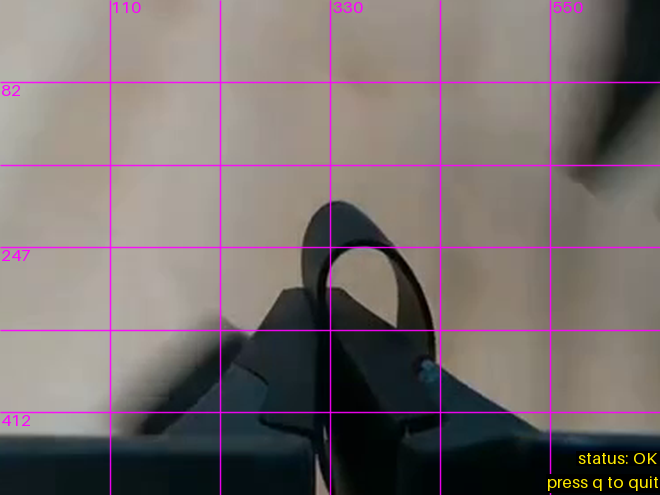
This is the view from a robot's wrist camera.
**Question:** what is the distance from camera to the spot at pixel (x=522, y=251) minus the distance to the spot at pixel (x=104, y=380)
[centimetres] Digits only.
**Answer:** 6.7

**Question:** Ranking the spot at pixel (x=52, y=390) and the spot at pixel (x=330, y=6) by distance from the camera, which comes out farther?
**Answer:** spot at pixel (x=330, y=6)

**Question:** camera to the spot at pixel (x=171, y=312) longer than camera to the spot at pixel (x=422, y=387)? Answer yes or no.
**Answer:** yes

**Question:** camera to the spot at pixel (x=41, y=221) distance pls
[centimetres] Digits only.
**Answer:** 20.9

